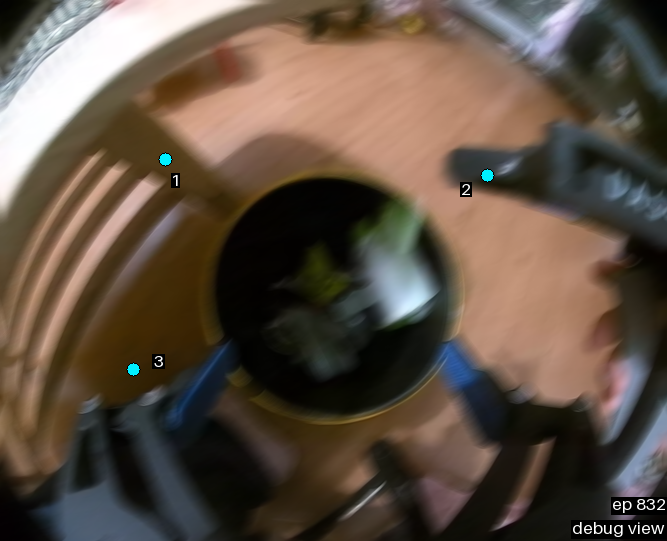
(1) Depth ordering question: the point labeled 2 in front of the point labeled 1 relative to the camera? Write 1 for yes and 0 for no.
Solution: 1
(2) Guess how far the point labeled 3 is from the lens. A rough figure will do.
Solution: The photo places the point labeled 3 at a depth of 397 millimetres.
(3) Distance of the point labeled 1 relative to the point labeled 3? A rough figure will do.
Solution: The segment joining the point labeled 3 and the point labeled 1 has a length of 482 millimetres.
